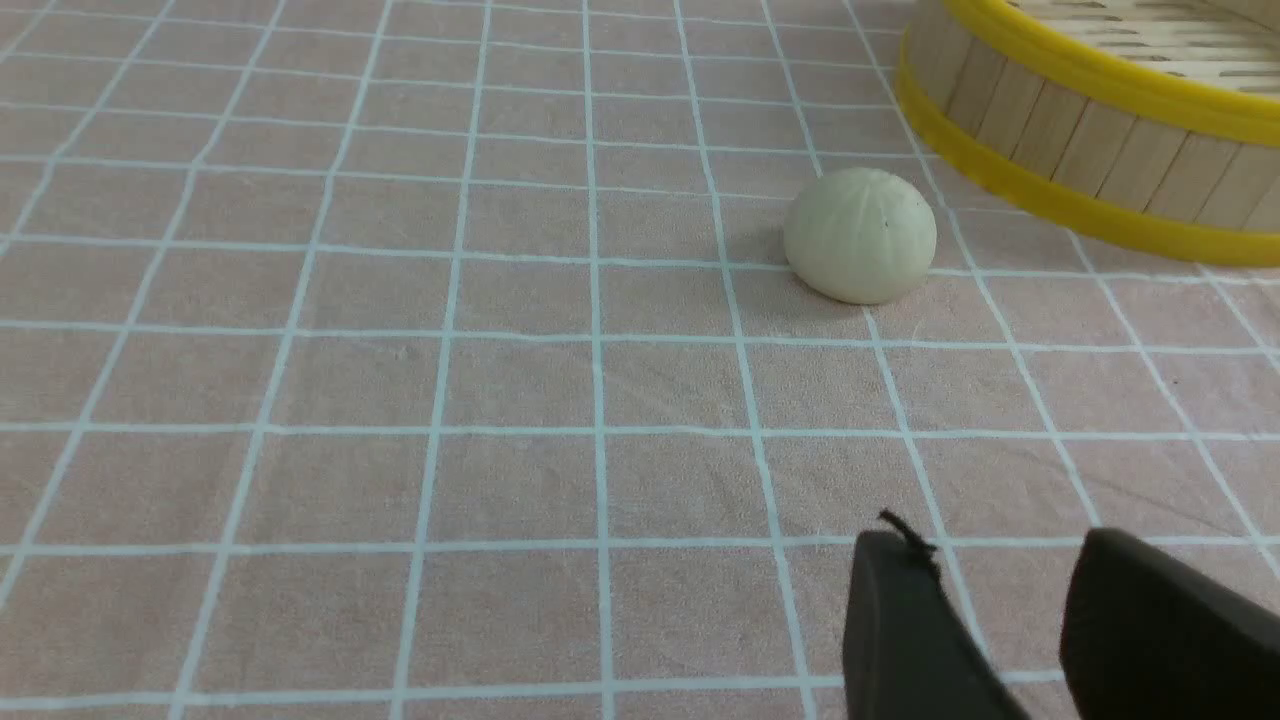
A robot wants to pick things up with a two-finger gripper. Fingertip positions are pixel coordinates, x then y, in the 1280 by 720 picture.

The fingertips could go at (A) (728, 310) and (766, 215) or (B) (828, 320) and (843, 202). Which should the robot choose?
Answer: B

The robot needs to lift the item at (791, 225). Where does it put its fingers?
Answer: [[746, 236], [958, 278]]

